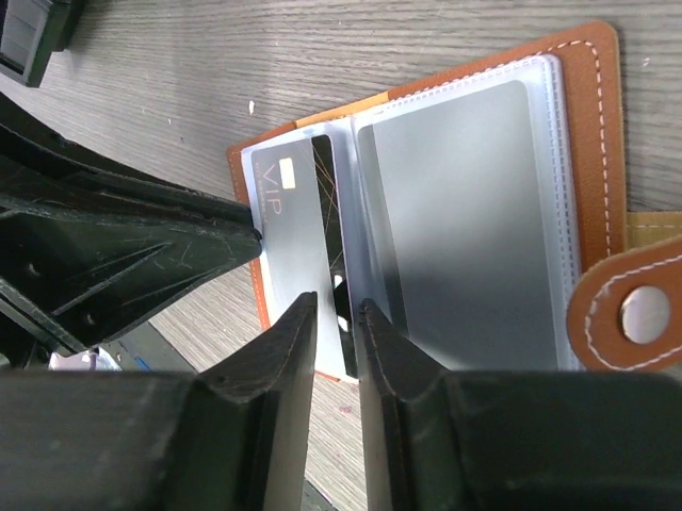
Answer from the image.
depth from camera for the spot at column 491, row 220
Around 108 mm.
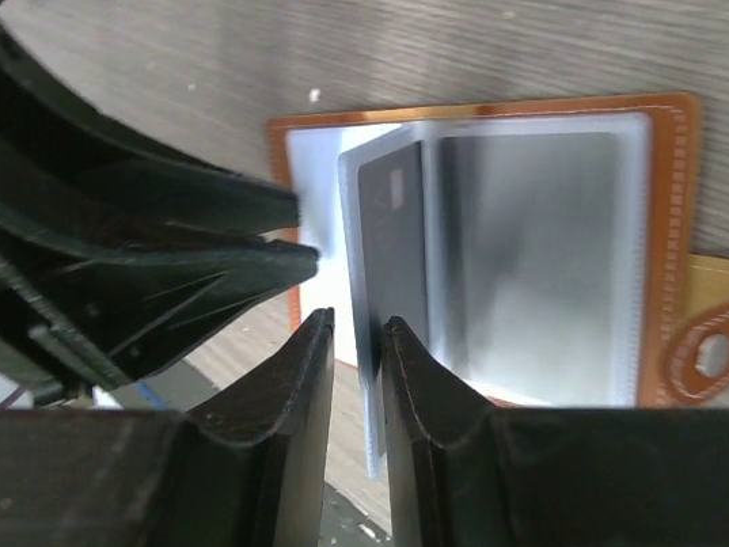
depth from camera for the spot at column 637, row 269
Around 145 mm.
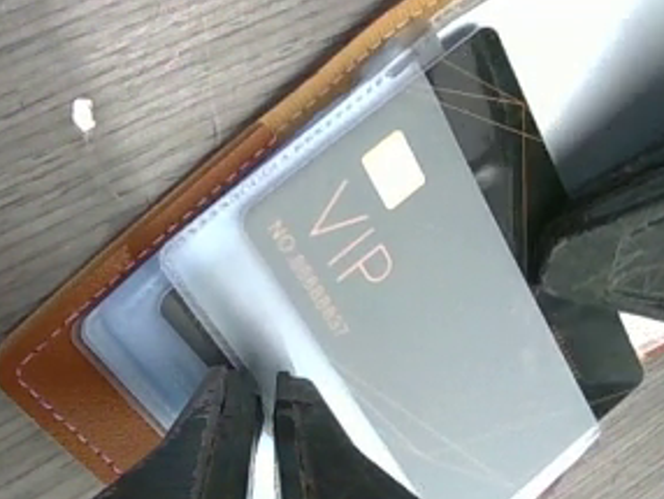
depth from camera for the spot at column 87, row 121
Around 132 mm.
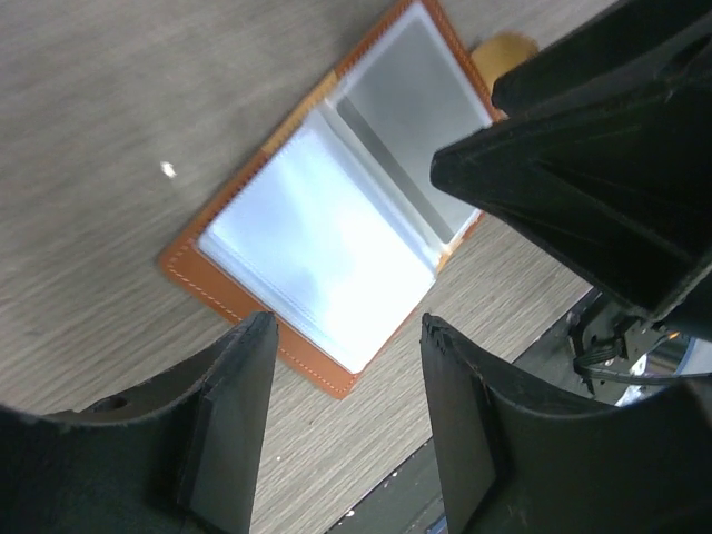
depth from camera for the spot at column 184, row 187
Around 157 mm.
